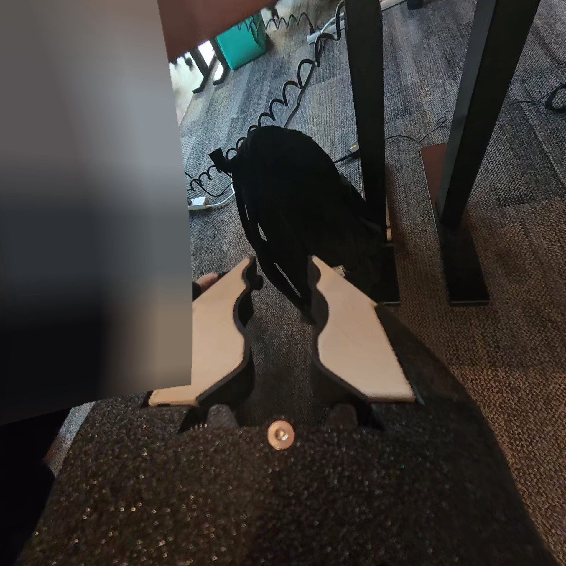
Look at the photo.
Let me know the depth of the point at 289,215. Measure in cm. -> 46.1 cm
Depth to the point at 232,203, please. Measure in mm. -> 1115 mm
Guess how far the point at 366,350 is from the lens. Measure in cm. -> 7.7 cm
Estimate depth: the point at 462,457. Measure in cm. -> 5.2 cm
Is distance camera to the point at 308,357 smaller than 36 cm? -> no
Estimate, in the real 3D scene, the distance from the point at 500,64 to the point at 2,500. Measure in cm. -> 91.5 cm
